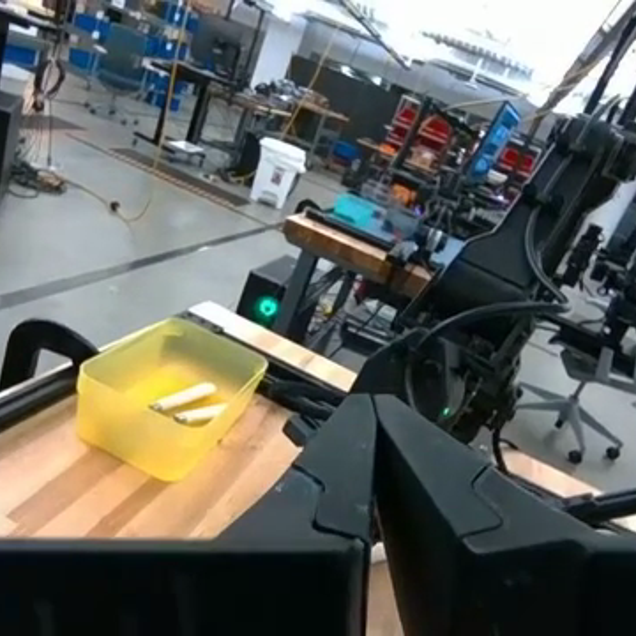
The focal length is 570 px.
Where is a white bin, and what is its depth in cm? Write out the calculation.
Pixel: (281, 166)
Opposite edges: (273, 206), (284, 144)
Apparent span = sqrt((284 - 273)^2 + (206 - 144)^2) = 63 px
True span: about 58.3 cm
Distance = focal length * true span / apparent span = 570 * 58.3 / 63 = 527.5 cm
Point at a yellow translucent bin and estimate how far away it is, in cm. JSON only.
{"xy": [172, 355], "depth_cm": 67.2}
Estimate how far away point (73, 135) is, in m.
5.262
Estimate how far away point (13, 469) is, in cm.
45.7
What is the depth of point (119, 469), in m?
0.502
